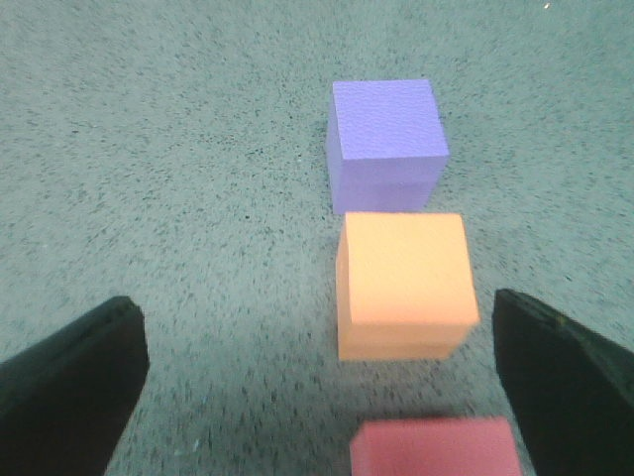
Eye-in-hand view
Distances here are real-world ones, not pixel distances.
Can you measure the point at (301, 303) to the point at (377, 360)? 0.05 m
how far is it the point at (322, 417) to the point at (440, 182) 0.17 m
Is the point at (440, 182) more than 0.15 m from where the picture was taken? (Y/N) Y
What distance is the point at (322, 417) from the camera at? 0.25 m
Quick check: how far is the point at (22, 191) from the point at (93, 173)? 0.04 m
Need the closer of the point at (591, 96) and the point at (22, 191) to the camera. the point at (22, 191)
Quick one: the point at (377, 360) or the point at (93, 173), which is farther out from the camera? the point at (93, 173)
